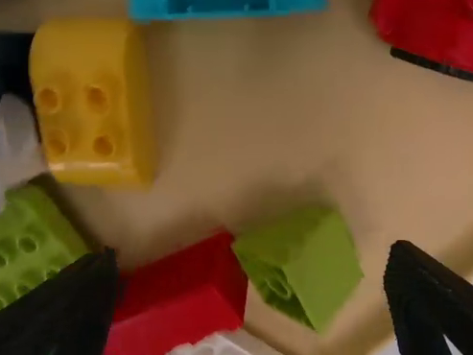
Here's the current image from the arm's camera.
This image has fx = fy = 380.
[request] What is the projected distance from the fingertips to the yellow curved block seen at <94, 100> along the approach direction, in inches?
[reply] 1.7 in
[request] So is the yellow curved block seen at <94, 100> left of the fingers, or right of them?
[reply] Left
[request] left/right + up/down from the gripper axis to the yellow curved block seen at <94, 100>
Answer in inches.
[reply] 2.0 in left, 1.1 in up
